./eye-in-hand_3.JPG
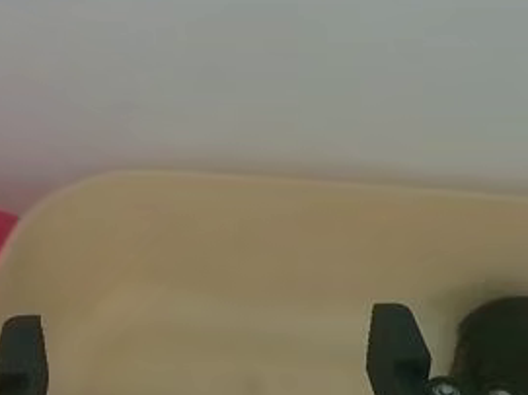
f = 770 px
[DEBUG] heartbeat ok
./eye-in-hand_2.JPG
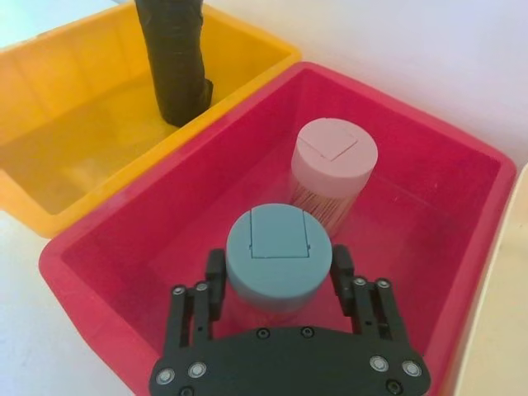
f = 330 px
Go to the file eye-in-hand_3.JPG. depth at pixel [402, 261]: 33.3 centimeters.
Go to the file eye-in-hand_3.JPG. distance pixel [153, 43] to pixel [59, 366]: 15.0 centimeters.
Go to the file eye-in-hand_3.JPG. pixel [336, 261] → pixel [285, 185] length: 4.4 centimeters.
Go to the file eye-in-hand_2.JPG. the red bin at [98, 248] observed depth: 17.4 centimeters.
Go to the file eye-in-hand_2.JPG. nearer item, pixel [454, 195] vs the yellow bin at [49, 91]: Pixel [454, 195].
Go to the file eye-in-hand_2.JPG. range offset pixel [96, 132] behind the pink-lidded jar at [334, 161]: 11.6 centimeters.
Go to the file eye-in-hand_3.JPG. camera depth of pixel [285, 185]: 31.7 centimeters.
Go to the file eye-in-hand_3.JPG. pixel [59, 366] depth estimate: 33.7 centimeters.
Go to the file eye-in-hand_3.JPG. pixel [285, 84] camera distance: 30.6 centimeters.
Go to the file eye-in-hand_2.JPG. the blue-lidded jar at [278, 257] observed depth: 15.4 centimeters.
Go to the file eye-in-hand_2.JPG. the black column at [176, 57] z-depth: 25.0 centimeters.
